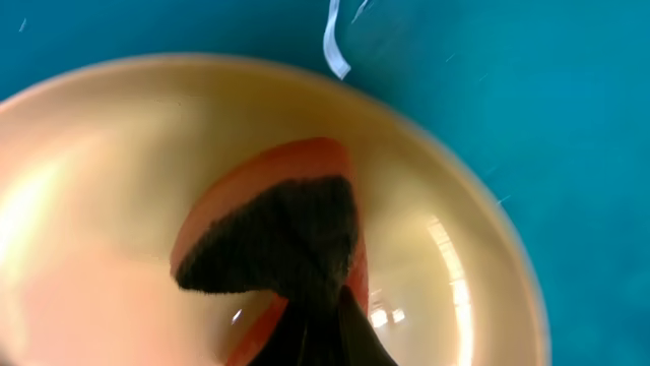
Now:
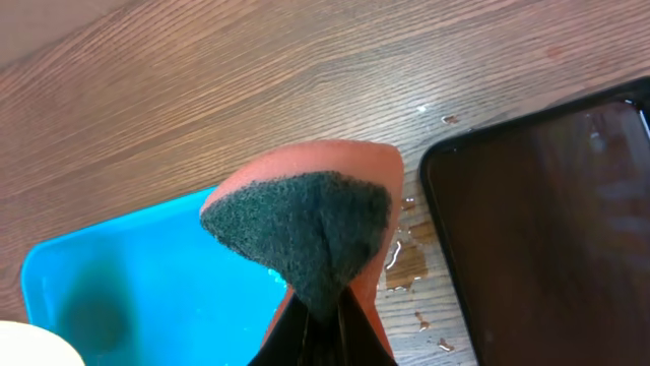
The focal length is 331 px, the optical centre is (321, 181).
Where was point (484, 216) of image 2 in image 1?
out of view
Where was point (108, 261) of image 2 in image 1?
out of view
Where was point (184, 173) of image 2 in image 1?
out of view
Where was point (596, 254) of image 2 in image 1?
out of view
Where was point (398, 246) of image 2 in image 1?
out of view
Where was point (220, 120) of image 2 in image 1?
out of view
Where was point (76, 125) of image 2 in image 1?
out of view
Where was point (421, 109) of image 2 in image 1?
out of view
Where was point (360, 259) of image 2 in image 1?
on the gripper
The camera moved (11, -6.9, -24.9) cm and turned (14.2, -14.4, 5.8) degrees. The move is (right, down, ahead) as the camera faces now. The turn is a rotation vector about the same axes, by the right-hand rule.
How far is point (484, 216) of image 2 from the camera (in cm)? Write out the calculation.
Match in image 1: out of view, so can't triangulate
Depth by eye ≈ 28.7 cm
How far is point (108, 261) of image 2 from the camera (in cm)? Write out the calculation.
Match in image 1: out of view, so can't triangulate
Depth by eye ≈ 39.0 cm
